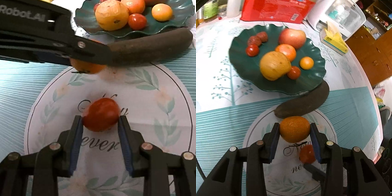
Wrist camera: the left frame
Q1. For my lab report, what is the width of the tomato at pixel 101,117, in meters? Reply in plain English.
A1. The tomato at pixel 101,117 has a width of 0.034 meters.

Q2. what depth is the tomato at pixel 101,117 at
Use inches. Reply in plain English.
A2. Measured from the camera, the tomato at pixel 101,117 is 4.5 inches away.

